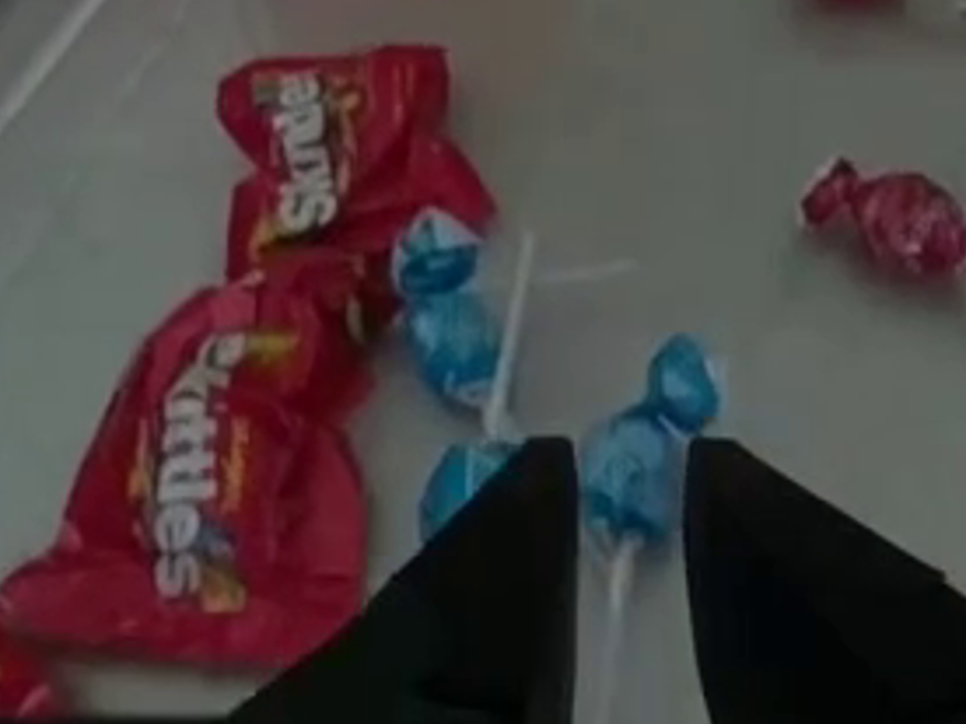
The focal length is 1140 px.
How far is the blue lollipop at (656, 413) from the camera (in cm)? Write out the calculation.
Actual size ~ 3.9 cm
Endpoints: (608, 543), (686, 336)
Size in the image = sqrt((686 - 608)**2 + (543 - 336)**2) = 221 px
Depth = focal length * actual size / size in the image = 1140 * 3.9 / 221 = 20.1 cm
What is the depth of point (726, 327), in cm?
23.9
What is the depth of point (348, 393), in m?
0.241
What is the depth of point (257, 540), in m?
0.214
